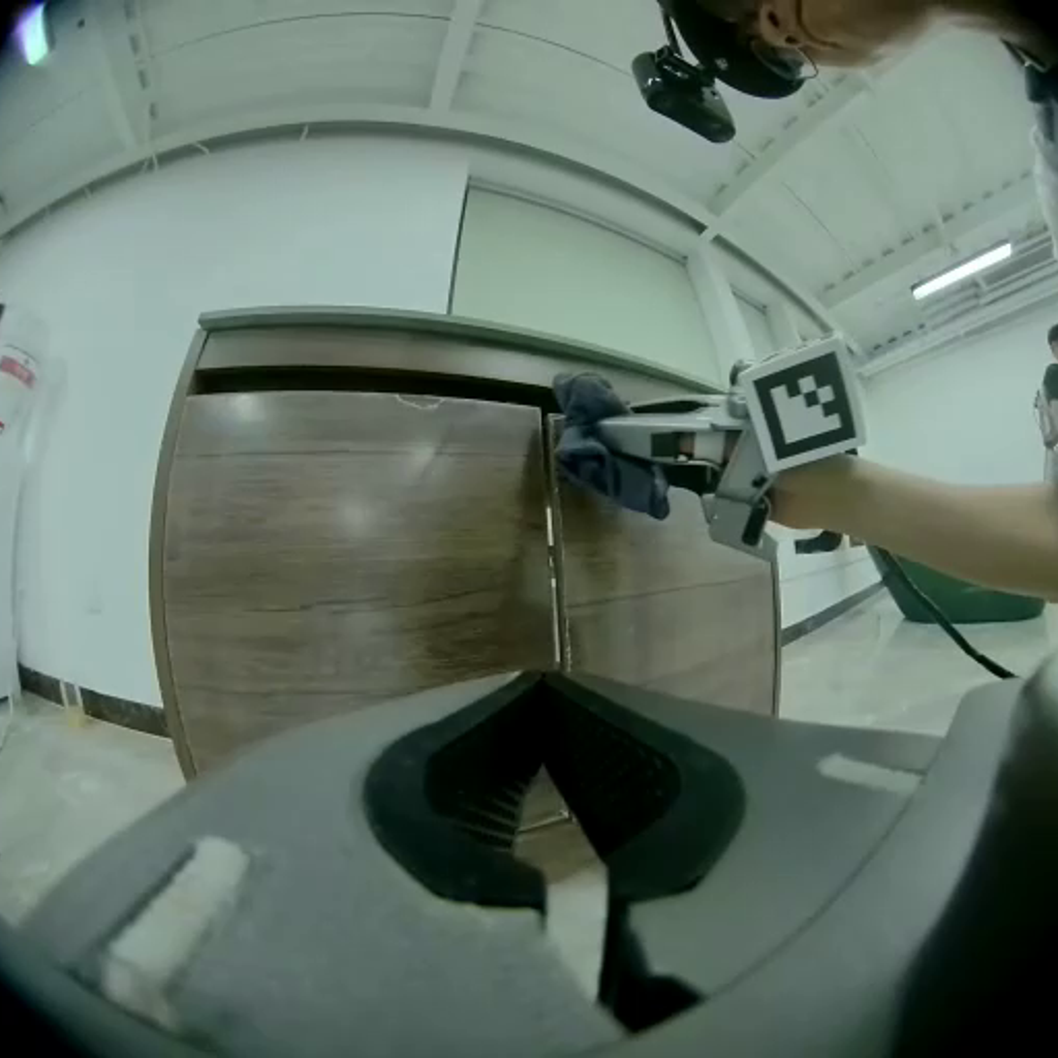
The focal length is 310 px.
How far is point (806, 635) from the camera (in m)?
1.244
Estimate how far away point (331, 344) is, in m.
0.241
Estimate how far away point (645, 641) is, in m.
0.316
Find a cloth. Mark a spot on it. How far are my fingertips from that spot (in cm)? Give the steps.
Where the fingertips would meet: pixel (556, 666), depth ≈ 11.0 cm
Cloth: pixel (639, 486), depth ≈ 25.1 cm
Forward = object depth - fingertip depth = 25.1 - 11.0 = 14.1 cm
Right of the fingertips ≈ 7.9 cm
Down from the fingertips ≈ -8.4 cm
Distance = sqrt(forward^2 + right^2 + down^2) = sqrt(14.1^2 + 7.9^2 + (-8.4)^2) = 18.2 cm
